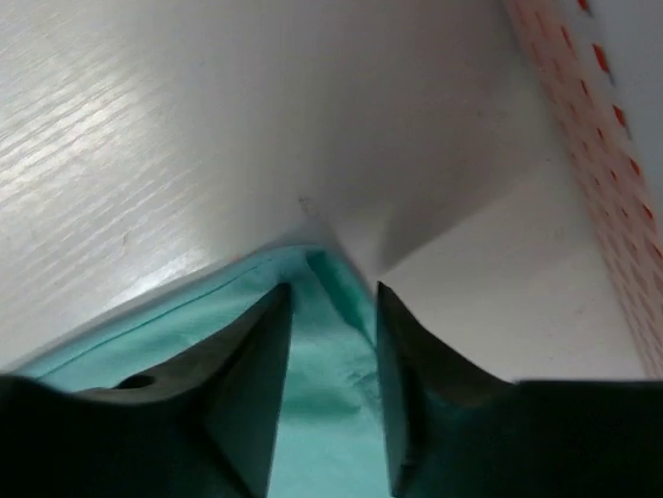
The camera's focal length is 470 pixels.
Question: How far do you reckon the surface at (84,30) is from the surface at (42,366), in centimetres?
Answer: 10.5 centimetres

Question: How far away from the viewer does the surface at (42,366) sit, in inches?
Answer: 6.0 inches

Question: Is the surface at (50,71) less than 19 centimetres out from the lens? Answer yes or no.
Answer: yes

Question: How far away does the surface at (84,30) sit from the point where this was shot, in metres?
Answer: 0.107 metres

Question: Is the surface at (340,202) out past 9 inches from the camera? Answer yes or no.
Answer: no

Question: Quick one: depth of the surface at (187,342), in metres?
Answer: 0.157 metres

